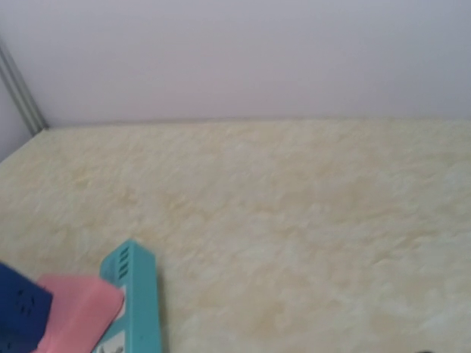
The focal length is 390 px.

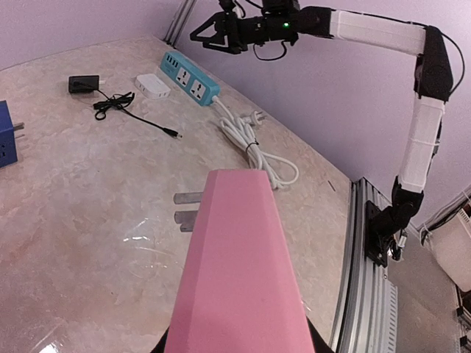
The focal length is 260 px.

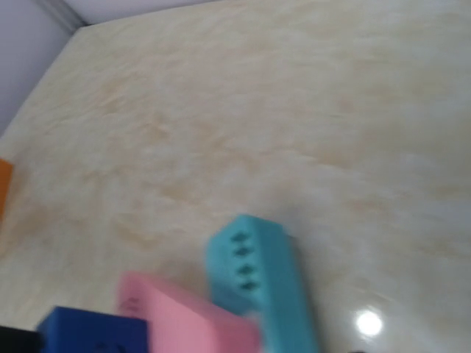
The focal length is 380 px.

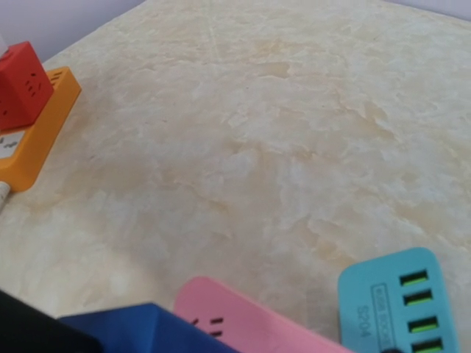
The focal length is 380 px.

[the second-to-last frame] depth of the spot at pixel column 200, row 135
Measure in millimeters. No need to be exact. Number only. 358
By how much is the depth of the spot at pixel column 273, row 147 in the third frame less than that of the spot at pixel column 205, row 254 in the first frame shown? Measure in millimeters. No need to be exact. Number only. 85
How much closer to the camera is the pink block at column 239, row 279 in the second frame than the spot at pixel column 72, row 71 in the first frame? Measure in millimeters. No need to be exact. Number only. 669
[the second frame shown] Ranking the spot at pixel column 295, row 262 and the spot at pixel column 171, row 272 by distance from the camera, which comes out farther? spot at pixel column 295, row 262
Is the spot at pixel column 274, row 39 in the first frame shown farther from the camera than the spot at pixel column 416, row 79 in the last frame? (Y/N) Y
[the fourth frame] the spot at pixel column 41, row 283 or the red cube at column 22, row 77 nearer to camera spot at pixel column 41, row 283
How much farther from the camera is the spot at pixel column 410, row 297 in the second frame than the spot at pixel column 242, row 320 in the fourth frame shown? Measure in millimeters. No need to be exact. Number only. 301
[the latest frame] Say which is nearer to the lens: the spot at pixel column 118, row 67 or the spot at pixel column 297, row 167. spot at pixel column 297, row 167
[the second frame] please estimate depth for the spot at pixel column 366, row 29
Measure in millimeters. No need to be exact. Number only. 363
